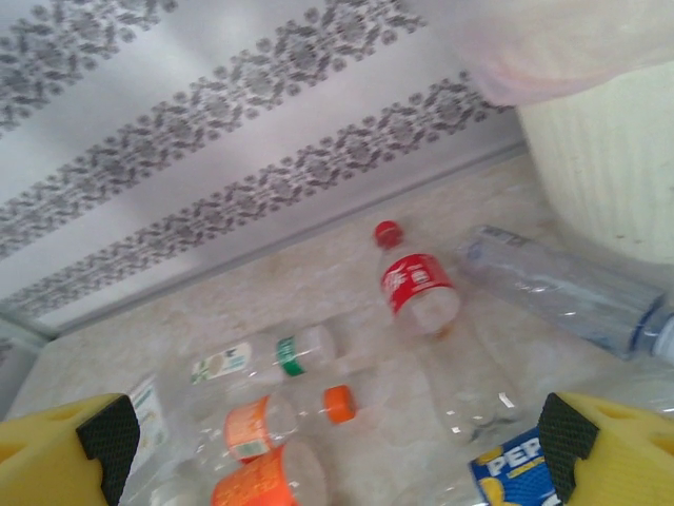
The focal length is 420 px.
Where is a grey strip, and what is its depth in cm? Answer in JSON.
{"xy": [310, 50], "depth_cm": 43.9}
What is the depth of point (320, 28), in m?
0.423
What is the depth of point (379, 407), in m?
0.375
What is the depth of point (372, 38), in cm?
42.9
